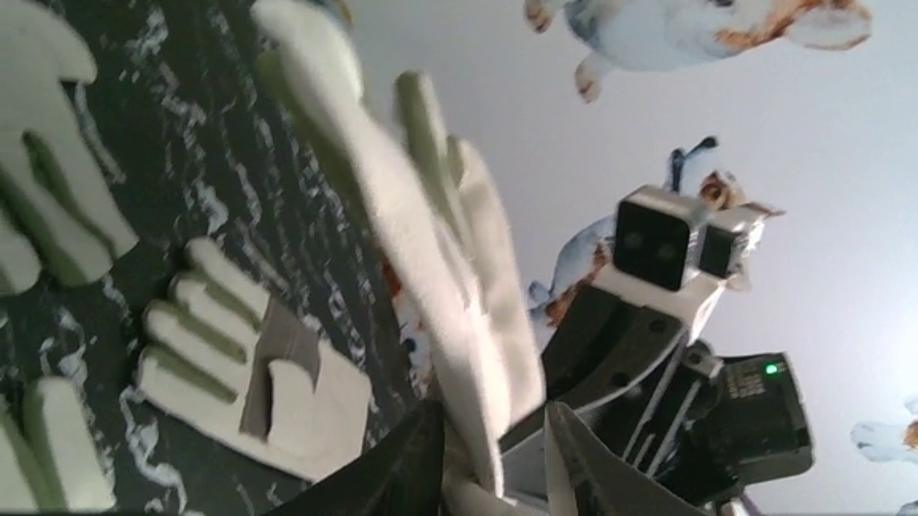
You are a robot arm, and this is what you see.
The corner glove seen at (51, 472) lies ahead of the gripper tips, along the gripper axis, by seven centimetres.
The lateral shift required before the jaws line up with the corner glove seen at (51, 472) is twenty-three centimetres left.
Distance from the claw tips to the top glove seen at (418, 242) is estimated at four centimetres.
